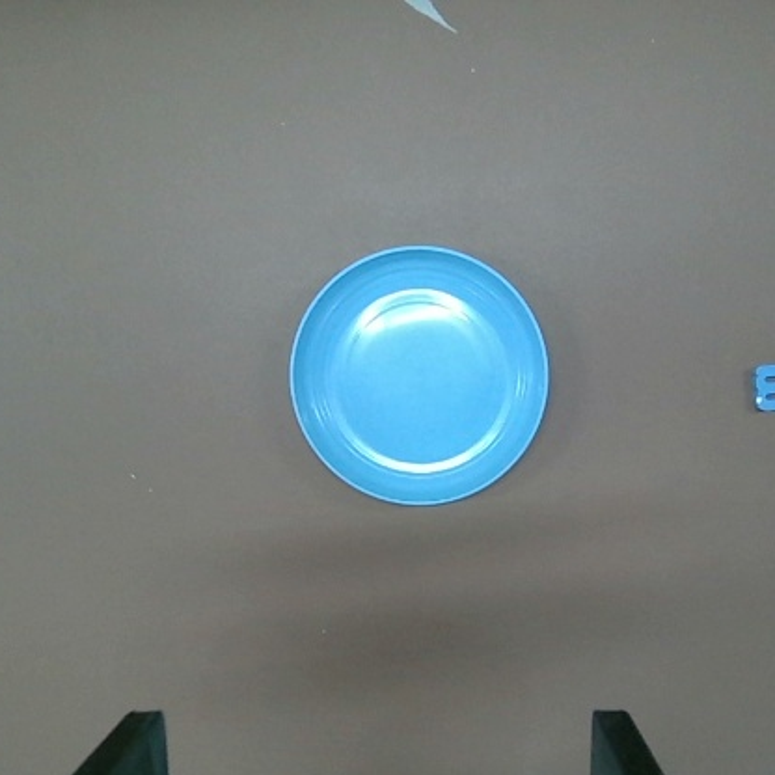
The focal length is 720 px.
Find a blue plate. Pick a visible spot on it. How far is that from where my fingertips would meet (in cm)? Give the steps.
Where the fingertips would meet: pixel (381, 728), depth: about 16.4 cm
Blue plate: pixel (418, 371), depth: about 56.9 cm
Ahead = object depth - fingertip depth = 56.9 - 16.4 = 40.5 cm
Right of the fingertips: about 0.4 cm
Down from the fingertips: about -12.8 cm
Total distance = sqrt(ahead^2 + right^2 + down^2) = sqrt(40.5^2 + 0.4^2 + (-12.8)^2) = 42.5 cm
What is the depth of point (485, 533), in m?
0.593
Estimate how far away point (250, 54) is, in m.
0.545
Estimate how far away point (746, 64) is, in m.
0.547
